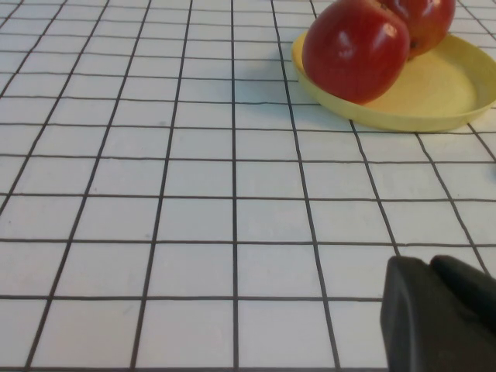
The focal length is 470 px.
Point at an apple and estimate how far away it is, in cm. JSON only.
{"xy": [357, 42], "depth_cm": 33.7}
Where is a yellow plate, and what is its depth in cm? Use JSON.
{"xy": [443, 88], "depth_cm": 41.2}
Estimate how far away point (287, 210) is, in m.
0.30
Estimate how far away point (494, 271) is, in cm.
27.0
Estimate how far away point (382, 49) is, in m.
0.34
